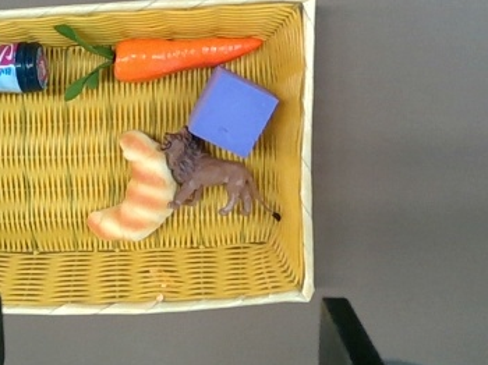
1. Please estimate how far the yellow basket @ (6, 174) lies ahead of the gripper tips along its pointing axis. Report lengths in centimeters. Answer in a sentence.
The approach-axis offset between the TCP and the yellow basket @ (6, 174) is 39.4 cm.
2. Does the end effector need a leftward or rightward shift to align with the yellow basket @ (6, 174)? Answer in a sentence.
For alignment with the yellow basket @ (6, 174), the direction of travel is left.
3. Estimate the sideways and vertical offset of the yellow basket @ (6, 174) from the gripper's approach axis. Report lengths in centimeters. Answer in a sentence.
Move the gripper 19.0 cm to the left and 5.0 cm down.
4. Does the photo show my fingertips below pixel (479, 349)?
No.
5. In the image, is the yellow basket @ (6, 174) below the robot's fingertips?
No.
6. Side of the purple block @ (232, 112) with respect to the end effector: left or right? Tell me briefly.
The purple block @ (232, 112) is positioned to the gripper's right.
